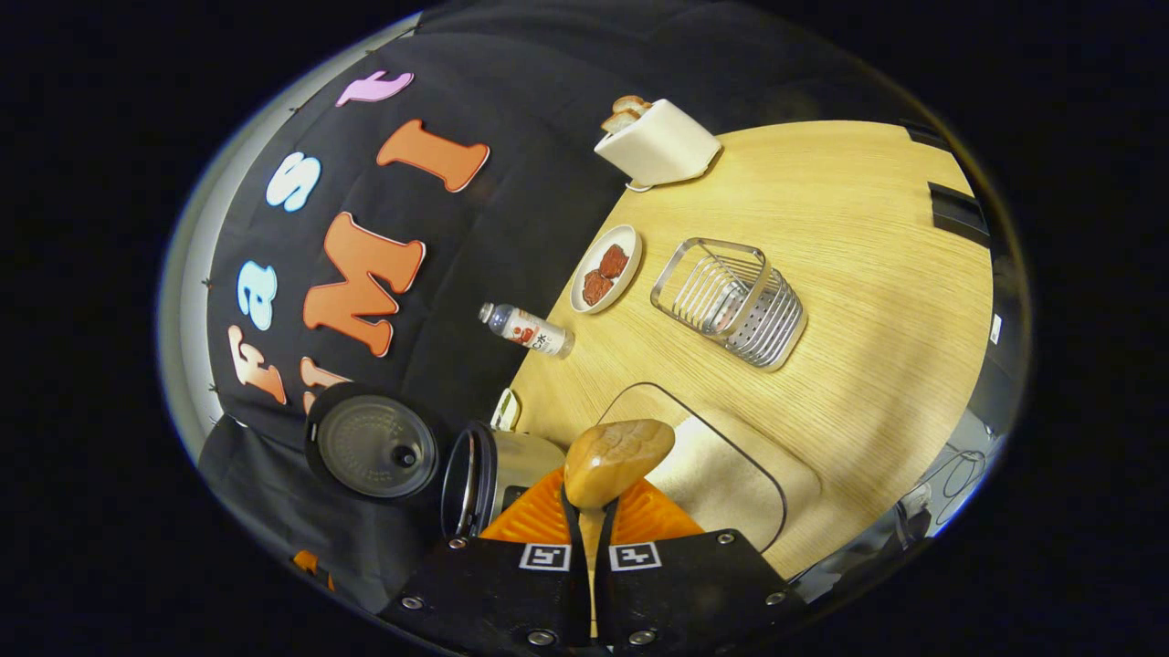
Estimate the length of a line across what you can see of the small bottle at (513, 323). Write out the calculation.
Physical size: about 19.9 cm
Edge pixels: (480, 309), (571, 349)
Size in the image = sqrt((571 - 480)^2 + (349 - 309)^2) = 99 px
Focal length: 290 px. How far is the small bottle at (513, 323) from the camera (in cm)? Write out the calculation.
Distance from the camera = focal length * physical size / size in the image = 290 * 19.9 / 99 = 58.3 cm
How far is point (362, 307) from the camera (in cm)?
61.6
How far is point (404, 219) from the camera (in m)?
0.578
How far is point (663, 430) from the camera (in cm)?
10.0
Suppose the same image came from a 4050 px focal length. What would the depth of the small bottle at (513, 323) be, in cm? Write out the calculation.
Distance from the camera = focal length * physical size / size in the image = 4050 * 19.9 / 99 = 814.1 cm
